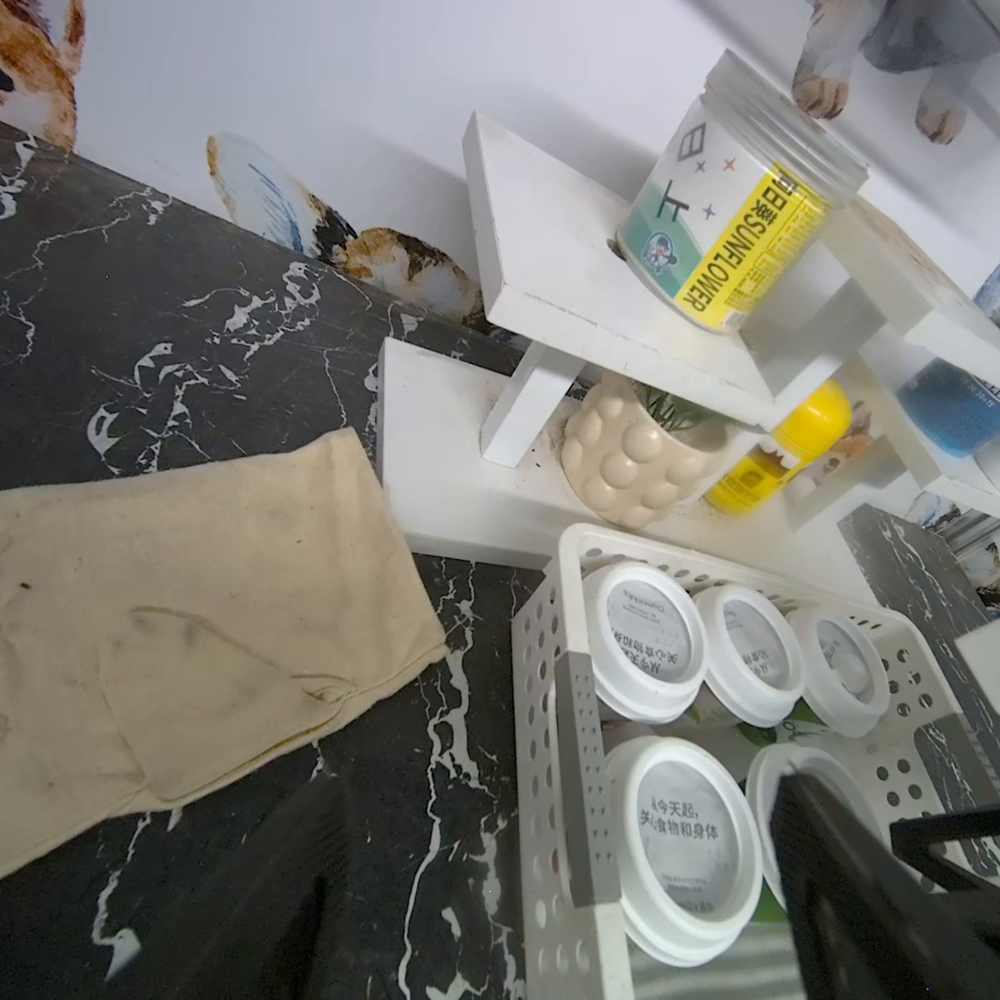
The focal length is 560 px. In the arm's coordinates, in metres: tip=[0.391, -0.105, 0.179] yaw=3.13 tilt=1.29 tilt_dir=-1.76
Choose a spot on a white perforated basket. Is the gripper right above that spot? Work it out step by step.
White perforated basket: at (577, 949)
Where the gripper would land: (330, 944)
Error right in the image ≈ 0.072 m
Error up in the image ≈ -0.002 m
Image right, in the arm's axes = (cos(yaw), sin(yaw)) = (cos(3.13), sin(3.13)) = (-1.000, 0.012)
Image up, in the arm's axes = (-sin(yaw), cos(yaw)) = (-0.012, -1.000)
Move = error right * image right + error up * image up = 0.072 * (-1.000, 0.012) + (-0.002) * (-0.012, -1.000) = (-0.072, 0.003) m
Goal = tip + move = (0.391, -0.105) + (-0.072, 0.003) = (0.319, -0.102) m
Distance to move = sqrt((-0.072)^2 + 0.003^2) = 0.072 m
Lined up (within 0.02 m)? 0.072 >= 0.02, so no
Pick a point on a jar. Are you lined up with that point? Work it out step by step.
Jar: at (754, 175)
Where the gripper would land: (330, 944)
Error right in the image ≈ 0.055 m
Error up in the image ≈ 0.220 m
Image right, in the arm's axes = (cos(yaw), sin(yaw)) = (cos(3.13), sin(3.13)) = (-1.000, 0.012)
Image up, in the arm's axes = (-sin(yaw), cos(yaw)) = (-0.012, -1.000)
Move = error right * image right + error up * image up = 0.055 * (-1.000, 0.012) + 0.220 * (-0.012, -1.000) = (-0.058, -0.219) m
Goal = tip + move = (0.391, -0.105) + (-0.058, -0.219) = (0.333, -0.324) m
Distance to move = sqrt((-0.058)^2 + (-0.219)^2) = 0.227 m
Lined up (within 0.02 m)? 0.227 >= 0.02, so no
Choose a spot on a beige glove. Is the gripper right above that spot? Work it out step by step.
Beige glove: at (54, 654)
Where the gripper would land: (330, 944)
Error right in the image ≈ -0.115 m
Error up in the image ≈ 0.066 m
Image right, in the arm's axes = (cos(yaw), sin(yaw)) = (cos(3.13), sin(3.13)) = (-1.000, 0.012)
Image up, in the arm's axes = (-sin(yaw), cos(yaw)) = (-0.012, -1.000)
Move = error right * image right + error up * image up = -0.115 * (-1.000, 0.012) + 0.066 * (-0.012, -1.000) = (0.114, -0.067) m
Goal = tip + move = (0.391, -0.105) + (0.114, -0.067) = (0.505, -0.172) m
Distance to move = sqrt(0.114^2 + (-0.067)^2) = 0.132 m
Lined up (within 0.02 m)? 0.132 >= 0.02, so no
